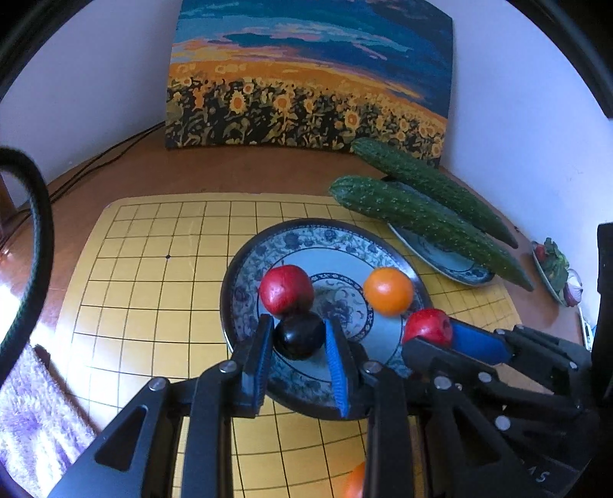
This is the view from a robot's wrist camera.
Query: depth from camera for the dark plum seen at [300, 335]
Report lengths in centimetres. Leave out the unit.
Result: 10.9
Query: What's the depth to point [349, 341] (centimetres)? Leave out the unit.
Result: 9.7
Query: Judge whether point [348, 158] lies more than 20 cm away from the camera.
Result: yes
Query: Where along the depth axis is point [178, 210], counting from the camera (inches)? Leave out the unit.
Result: 7.5
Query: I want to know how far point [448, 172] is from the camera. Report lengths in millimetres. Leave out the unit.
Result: 431
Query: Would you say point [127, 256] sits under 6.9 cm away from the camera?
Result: no
